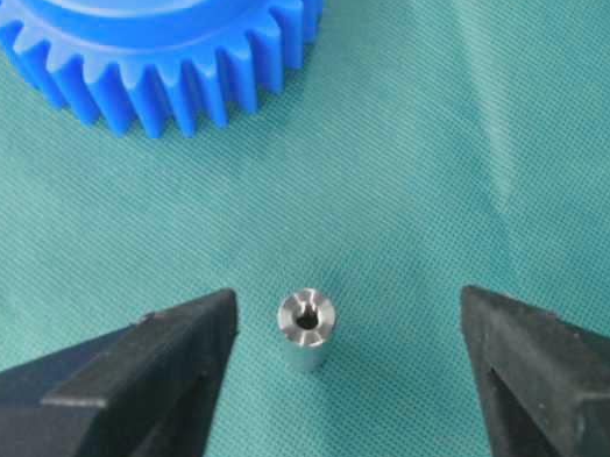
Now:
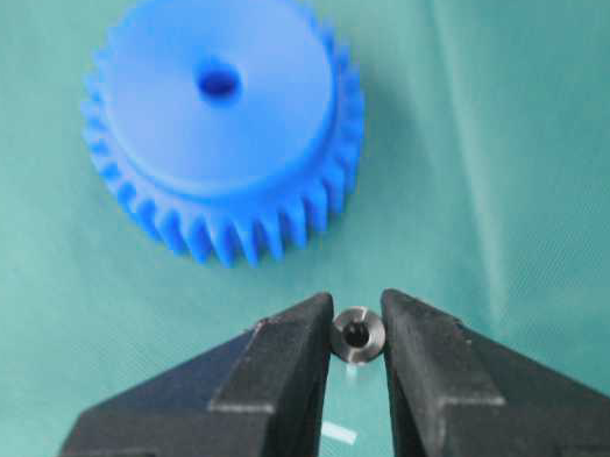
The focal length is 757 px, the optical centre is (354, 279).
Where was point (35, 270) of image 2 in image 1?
out of view
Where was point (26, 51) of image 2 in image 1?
out of view
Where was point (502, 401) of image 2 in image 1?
on the gripper
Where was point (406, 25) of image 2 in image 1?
out of view
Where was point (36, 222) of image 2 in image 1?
out of view
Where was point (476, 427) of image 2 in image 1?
on the gripper
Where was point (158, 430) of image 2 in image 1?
on the gripper
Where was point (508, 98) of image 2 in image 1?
out of view
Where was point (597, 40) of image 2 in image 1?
out of view
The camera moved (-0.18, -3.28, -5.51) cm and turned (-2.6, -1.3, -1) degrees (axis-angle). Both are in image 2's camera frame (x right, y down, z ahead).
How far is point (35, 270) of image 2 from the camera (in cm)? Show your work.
Match in image 1: out of view, so can't triangulate
Estimated depth ≈ 26.0 cm
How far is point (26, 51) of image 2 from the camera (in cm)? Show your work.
Match in image 1: out of view, so can't triangulate
Estimated depth ≈ 28.1 cm
